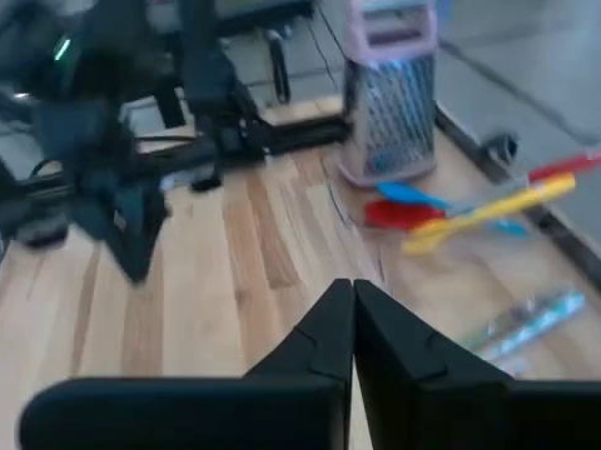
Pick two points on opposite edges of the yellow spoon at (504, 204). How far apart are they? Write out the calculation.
Actual size ≈ 20.5 cm
Opposite edges: (402, 248), (572, 175)
Size in pixels = √((572 - 402)² + (248 - 175)²) = 185 px
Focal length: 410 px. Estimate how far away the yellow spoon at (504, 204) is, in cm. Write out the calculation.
Depth = focal length · actual size / size in pixels = 410 · 20.5 / 185 = 45.4 cm
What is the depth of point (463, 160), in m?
0.653
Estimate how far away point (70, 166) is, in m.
0.321
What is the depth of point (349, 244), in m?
0.543
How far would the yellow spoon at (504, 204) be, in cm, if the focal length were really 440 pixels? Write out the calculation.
Depth = focal length · actual size / size in pixels = 440 · 20.5 / 185 = 48.8 cm
